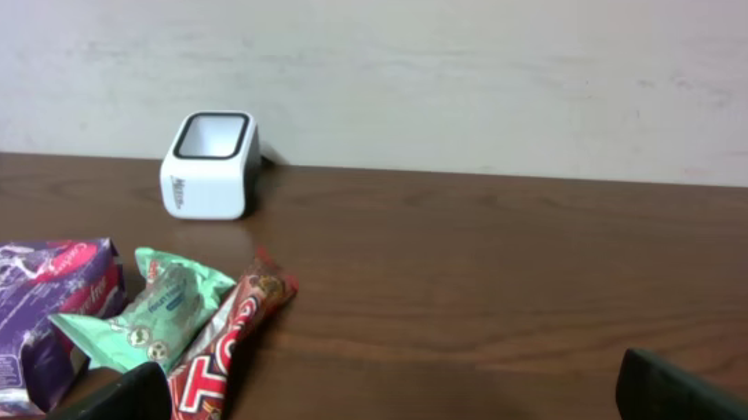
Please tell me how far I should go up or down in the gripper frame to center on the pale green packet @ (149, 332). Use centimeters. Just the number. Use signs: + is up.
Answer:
-10.3
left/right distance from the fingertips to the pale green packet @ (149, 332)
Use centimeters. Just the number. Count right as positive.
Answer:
-15.0
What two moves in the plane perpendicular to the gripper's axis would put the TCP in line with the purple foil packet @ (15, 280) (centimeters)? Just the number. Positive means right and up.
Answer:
[-24.6, -7.9]
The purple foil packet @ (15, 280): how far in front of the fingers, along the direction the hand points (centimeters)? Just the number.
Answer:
18.2
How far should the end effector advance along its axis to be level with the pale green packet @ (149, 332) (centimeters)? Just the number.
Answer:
15.9
